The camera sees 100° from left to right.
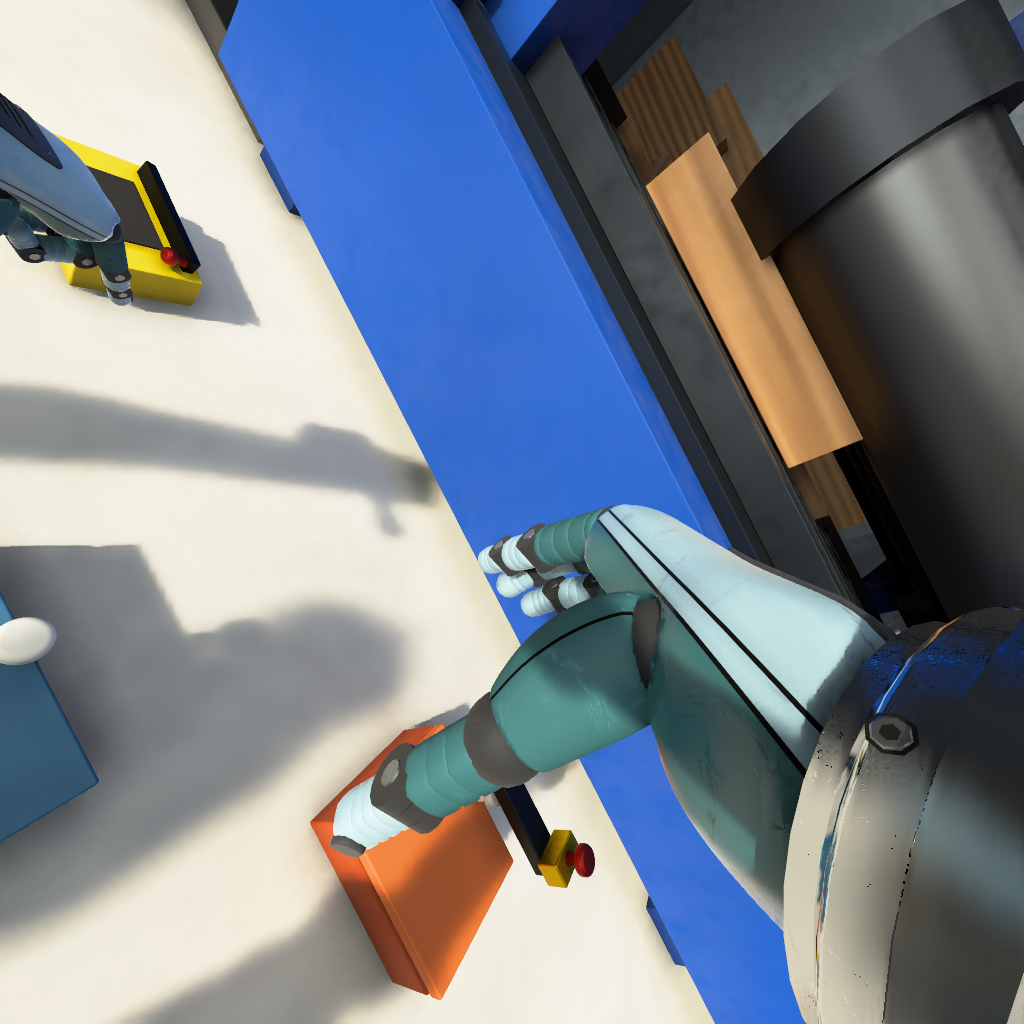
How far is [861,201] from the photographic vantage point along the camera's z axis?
1.699 ft

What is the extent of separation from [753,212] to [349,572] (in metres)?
0.728

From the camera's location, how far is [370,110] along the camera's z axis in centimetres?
49.0

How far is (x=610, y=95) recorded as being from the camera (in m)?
0.759

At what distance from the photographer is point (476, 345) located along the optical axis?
50.0 centimetres

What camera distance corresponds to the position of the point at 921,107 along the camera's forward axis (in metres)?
0.459

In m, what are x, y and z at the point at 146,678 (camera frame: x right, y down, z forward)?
(-0.283, 0.129, 0.332)

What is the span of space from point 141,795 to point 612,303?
2.054 feet

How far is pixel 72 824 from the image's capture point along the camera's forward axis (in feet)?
0.913

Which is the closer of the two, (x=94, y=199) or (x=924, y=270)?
(x=94, y=199)

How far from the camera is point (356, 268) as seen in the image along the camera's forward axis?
55.7 centimetres

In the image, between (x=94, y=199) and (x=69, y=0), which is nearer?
(x=94, y=199)

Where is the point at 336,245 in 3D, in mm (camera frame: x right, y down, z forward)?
(-230, -350, 563)

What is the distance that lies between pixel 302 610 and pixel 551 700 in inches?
17.00

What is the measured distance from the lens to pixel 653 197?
674mm

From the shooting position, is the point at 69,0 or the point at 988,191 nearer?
the point at 988,191

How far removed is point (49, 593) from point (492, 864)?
1.442 ft

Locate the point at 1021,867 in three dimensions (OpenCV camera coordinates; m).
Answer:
(0.034, 0.024, 0.029)

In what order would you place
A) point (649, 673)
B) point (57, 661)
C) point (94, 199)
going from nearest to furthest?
1. point (649, 673)
2. point (94, 199)
3. point (57, 661)

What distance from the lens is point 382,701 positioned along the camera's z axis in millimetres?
469

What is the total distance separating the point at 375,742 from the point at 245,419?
0.376 m

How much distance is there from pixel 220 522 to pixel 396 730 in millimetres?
282

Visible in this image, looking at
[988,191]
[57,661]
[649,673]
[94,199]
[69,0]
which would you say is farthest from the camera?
[69,0]
